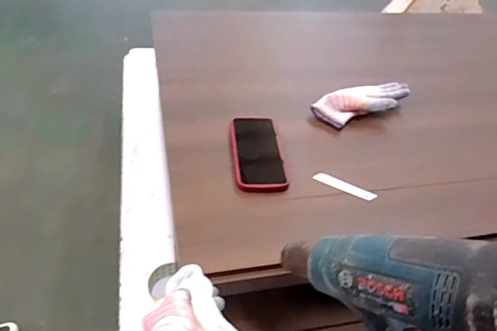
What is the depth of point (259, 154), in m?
0.655
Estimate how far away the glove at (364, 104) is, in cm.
76.8
